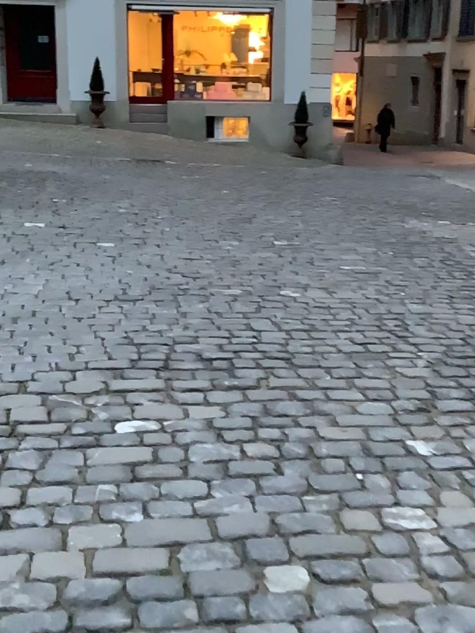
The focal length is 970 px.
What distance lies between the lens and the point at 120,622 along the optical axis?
229 cm

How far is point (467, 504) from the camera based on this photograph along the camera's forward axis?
2.95 meters

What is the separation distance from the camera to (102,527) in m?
2.74

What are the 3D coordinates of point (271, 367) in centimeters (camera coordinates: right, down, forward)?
(15, 22, 417)

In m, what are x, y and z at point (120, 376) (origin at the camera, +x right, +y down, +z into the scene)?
(-0.47, 0.24, 3.97)

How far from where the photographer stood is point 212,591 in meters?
2.44

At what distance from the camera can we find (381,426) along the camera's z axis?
3.57m

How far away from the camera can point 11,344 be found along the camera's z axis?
4.27 meters

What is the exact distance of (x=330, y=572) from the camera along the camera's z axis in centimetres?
254

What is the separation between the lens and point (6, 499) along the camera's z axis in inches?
113

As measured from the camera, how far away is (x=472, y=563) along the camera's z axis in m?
2.60

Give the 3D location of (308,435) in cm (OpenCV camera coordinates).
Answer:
(25, 42, 346)
